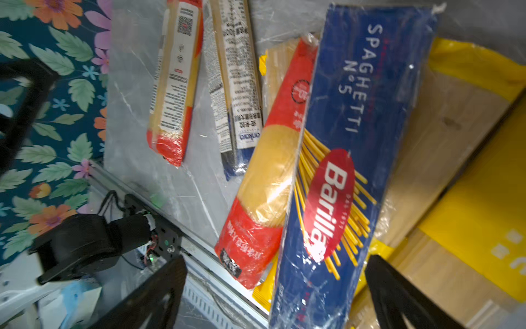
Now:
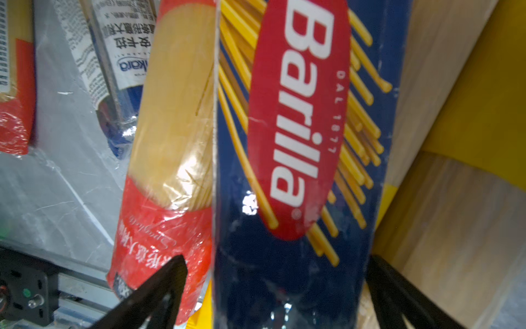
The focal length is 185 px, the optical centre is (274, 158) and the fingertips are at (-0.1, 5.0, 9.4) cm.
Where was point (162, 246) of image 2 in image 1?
[250, 241]
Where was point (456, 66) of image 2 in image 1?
[437, 185]
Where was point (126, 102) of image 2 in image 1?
[240, 155]
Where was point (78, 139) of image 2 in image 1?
[205, 163]
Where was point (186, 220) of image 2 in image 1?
[264, 231]
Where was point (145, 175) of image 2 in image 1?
[247, 202]
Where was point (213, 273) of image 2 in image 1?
[279, 264]
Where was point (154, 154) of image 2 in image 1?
[253, 193]
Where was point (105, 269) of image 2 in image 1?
[207, 242]
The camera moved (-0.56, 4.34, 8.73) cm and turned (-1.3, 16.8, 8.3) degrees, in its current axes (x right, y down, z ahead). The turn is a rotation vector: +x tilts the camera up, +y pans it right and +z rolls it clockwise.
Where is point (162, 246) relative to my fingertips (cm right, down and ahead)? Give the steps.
Same point in image 1: (250, 241)
Lens distortion: small
Without the rotation = (250, 241) rotated by (1.3, -16.8, -8.3) degrees = (205, 249)
Parallax in x = 205 − 162 = 43 px
Pixels from centre = 205 − 274 = -69 px
Depth = (focal length × move right − pixels from centre × move ahead) ÷ parallax = (185 × (-0.56) − (-69) × 8.73) ÷ 43 = (-103.6 − (-602.37)) ÷ 43 = 498.77 ÷ 43 = 11.6 cm
Right of the camera ≈ -7.2 cm
Down from the camera ≈ 5.2 cm
From the fingertips = (right, down, depth) − fingertips = (-7.2, 5.2, 11.6) − (-0.1, 5.0, 9.4) = (-7.1, 0.2, 2.2) cm
Is that point where the fingertips would close? no
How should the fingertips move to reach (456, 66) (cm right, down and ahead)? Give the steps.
Same point in image 1: (437, 185)
Lens distortion: small
Without the rotation = (437, 185) rotated by (1.3, -16.8, -8.3) degrees = (360, 160)
Parallax in x = 360 − 456 = -96 px
Pixels from centre = 360 − 274 = 86 px
Depth = (focal length × move right − pixels from centre × move ahead) ÷ parallax = (185 × (-0.56) − 86 × 8.73) ÷ (-96) = (-103.6 − 750.78) ÷ (-96) = -854.38 ÷ (-96) = 8.9 cm
Right of the camera ≈ 8.8 cm
Down from the camera ≈ -4.2 cm
From the fingertips = (right, down, depth) − fingertips = (8.8, -4.2, 8.9) − (-0.1, 5.0, 9.4) = (8.9, -9.2, -0.5) cm
Is that point where the fingertips would close? no
